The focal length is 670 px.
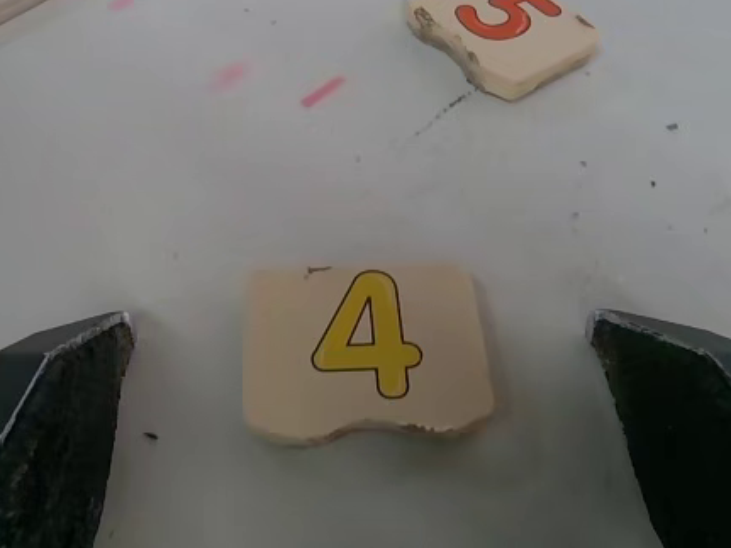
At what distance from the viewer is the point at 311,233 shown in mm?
113

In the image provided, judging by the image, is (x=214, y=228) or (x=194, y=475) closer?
(x=194, y=475)

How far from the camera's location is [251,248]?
0.111m

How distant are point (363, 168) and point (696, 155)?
62mm

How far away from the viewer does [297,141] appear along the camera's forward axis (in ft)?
0.412

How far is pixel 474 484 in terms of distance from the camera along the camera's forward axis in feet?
0.300

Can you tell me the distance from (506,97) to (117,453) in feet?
0.320

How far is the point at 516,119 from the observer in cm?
13.3

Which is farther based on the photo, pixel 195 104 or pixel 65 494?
pixel 195 104

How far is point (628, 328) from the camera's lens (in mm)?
95

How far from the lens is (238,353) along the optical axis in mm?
100

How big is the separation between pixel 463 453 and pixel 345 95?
2.93 inches

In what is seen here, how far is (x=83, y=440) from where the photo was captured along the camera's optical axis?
80 mm

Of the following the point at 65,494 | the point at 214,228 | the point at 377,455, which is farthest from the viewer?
the point at 214,228

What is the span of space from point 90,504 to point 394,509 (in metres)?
0.040

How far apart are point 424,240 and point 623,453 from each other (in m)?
0.045

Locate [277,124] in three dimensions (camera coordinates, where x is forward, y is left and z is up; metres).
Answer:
(0.128, 0.017, 0.029)

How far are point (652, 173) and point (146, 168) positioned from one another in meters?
0.092

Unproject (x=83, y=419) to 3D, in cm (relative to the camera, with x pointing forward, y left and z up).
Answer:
(8.0, 3.5, -1.8)

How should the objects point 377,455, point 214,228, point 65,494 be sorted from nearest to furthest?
point 65,494, point 377,455, point 214,228

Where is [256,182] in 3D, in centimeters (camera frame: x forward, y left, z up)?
(11.9, 2.0, 1.6)

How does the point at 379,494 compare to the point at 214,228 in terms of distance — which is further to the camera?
the point at 214,228

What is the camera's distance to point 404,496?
89 millimetres
